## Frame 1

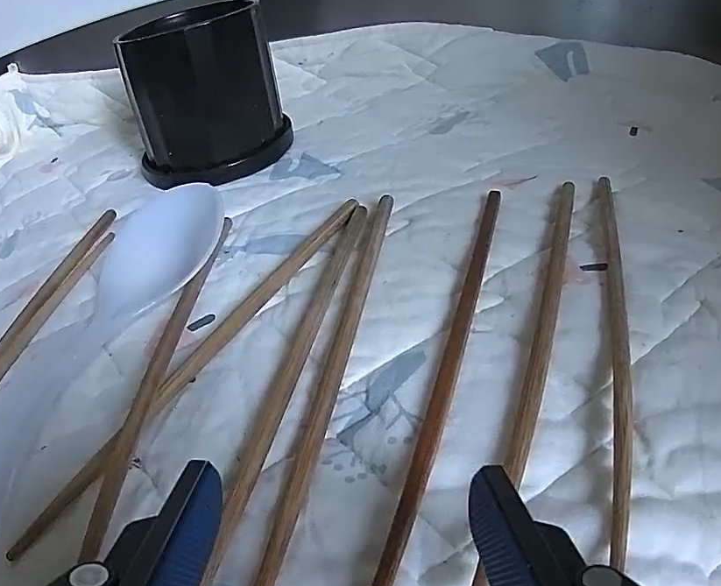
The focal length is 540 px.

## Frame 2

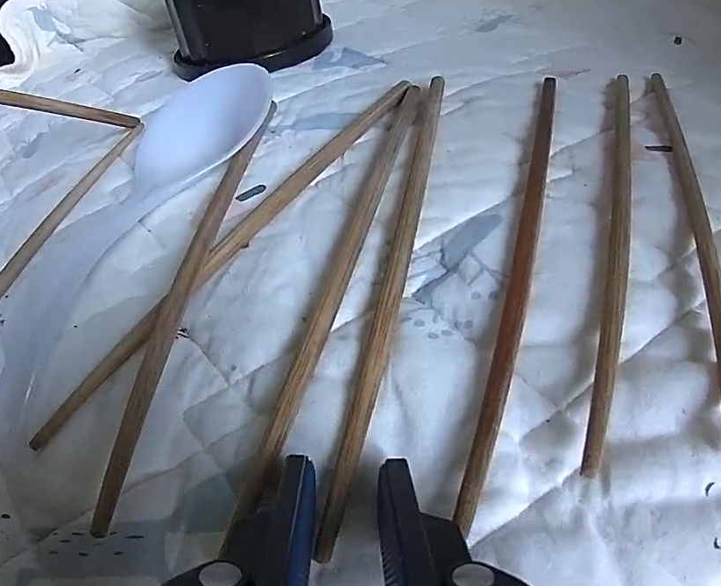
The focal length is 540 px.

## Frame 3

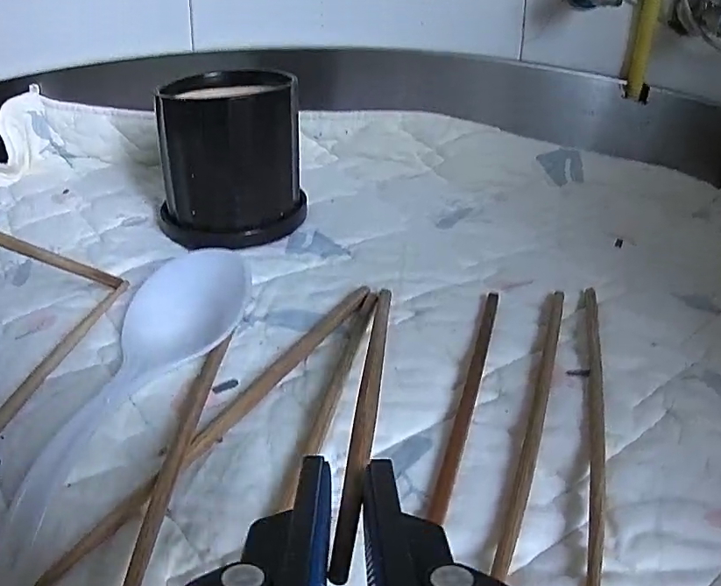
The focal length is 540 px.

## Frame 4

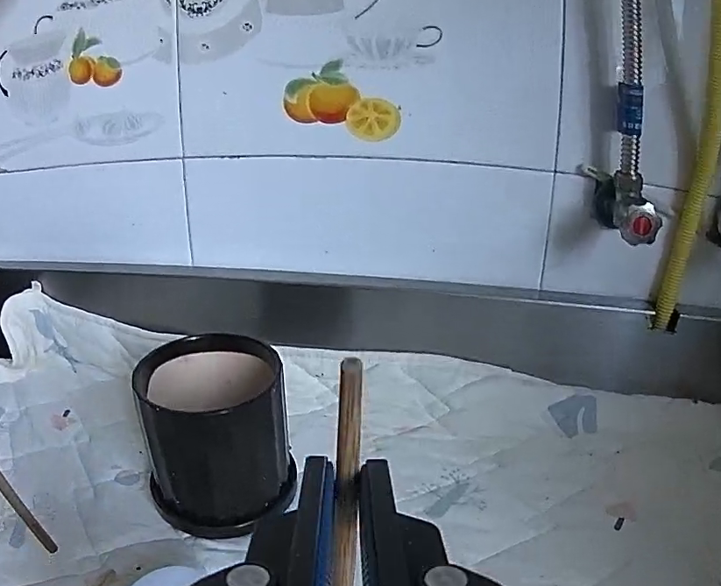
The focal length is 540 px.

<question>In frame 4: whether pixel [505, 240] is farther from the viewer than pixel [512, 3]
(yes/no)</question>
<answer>yes</answer>
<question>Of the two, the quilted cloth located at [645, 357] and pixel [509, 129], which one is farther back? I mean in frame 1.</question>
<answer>pixel [509, 129]</answer>
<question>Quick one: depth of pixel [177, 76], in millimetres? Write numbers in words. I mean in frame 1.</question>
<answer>three hundred two millimetres</answer>
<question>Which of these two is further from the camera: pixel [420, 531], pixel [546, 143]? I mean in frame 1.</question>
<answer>pixel [546, 143]</answer>
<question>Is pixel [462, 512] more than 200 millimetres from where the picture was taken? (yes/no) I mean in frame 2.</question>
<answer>no</answer>
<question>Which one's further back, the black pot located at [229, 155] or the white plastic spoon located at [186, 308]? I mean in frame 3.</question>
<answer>the black pot</answer>
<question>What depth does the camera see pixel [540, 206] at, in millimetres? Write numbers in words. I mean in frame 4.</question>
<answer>four hundred forty-six millimetres</answer>
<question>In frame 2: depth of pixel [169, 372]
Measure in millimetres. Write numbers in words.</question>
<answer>one hundred fifty-nine millimetres</answer>
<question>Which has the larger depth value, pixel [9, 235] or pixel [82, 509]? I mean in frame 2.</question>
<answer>pixel [9, 235]</answer>
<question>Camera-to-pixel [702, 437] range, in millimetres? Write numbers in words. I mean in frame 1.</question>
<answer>one hundred fifty-six millimetres</answer>
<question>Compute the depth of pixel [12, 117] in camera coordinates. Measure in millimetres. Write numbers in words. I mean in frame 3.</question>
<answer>four hundred seventy-seven millimetres</answer>
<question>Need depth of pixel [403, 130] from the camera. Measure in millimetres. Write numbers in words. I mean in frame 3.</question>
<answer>five hundred millimetres</answer>
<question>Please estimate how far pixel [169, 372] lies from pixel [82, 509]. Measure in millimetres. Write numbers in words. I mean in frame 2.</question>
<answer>fifty-one millimetres</answer>
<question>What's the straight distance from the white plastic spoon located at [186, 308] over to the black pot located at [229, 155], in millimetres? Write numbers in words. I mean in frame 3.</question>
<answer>one hundred ten millimetres</answer>
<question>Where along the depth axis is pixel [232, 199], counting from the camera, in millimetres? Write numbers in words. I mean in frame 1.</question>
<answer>three hundred twenty-nine millimetres</answer>
